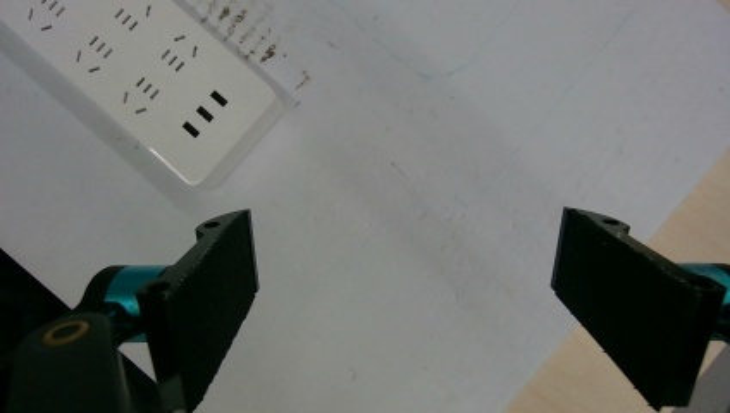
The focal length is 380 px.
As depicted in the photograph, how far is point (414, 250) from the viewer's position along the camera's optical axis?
0.28 metres

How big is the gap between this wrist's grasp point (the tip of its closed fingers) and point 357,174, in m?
0.17

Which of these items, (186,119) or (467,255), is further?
(467,255)

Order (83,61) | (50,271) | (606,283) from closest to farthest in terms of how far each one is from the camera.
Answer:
(606,283) → (83,61) → (50,271)

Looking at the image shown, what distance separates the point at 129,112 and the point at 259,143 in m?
0.09

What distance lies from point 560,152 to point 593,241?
221 millimetres

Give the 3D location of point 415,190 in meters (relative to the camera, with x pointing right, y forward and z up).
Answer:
(0.038, 0.279, 0.012)

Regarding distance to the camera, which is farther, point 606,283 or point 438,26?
point 438,26

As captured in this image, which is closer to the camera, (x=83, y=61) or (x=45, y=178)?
(x=83, y=61)

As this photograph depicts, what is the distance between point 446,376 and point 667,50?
300 mm

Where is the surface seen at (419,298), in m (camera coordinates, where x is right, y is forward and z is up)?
(0.041, 0.277, -0.069)

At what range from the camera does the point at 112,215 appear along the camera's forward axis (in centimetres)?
27.5

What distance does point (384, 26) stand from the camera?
0.28 metres

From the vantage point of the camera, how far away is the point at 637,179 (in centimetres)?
28.2

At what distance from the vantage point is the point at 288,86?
279 mm

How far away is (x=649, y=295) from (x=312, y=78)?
25.5cm

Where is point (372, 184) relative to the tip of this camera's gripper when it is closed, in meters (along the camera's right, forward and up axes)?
(-0.003, 0.167, 0.022)

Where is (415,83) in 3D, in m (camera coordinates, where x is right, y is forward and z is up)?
(0.039, 0.281, 0.092)

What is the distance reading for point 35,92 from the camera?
0.28m

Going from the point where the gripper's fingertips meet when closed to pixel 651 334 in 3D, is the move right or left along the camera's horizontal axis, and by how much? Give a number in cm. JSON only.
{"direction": "right", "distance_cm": 4.6}

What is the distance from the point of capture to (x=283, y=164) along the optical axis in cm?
27.8

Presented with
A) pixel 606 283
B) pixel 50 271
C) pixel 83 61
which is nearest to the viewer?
pixel 606 283

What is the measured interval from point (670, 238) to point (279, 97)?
12.40 inches

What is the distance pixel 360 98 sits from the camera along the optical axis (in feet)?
0.92

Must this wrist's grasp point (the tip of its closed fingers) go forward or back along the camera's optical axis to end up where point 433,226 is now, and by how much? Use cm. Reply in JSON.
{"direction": "forward", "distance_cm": 16.7}

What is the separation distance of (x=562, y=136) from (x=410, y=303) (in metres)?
0.17

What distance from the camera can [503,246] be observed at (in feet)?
0.92
